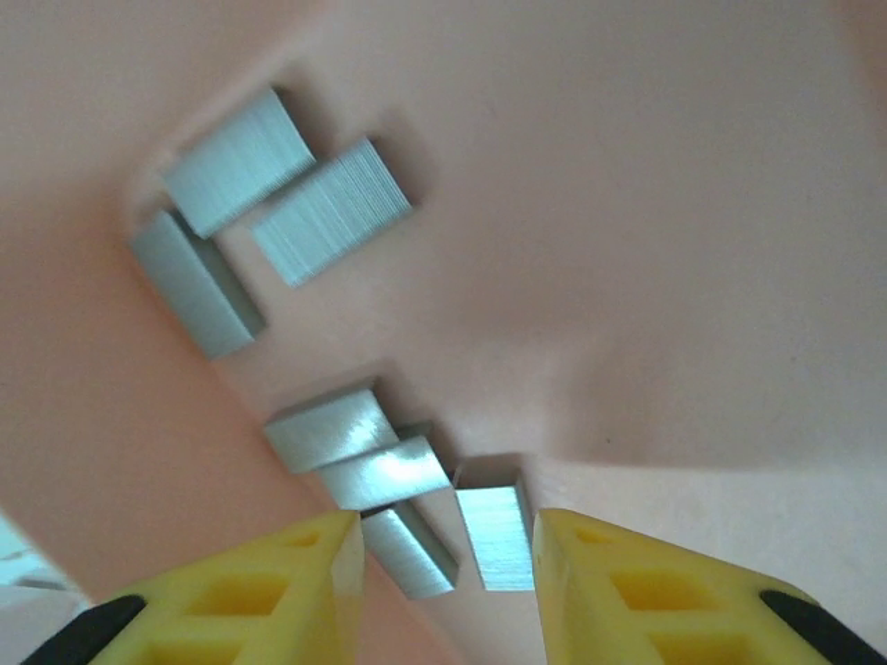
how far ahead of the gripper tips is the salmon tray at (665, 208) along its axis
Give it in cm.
1.8
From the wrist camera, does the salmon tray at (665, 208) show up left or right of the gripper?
right
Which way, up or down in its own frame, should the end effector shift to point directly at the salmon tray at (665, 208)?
up
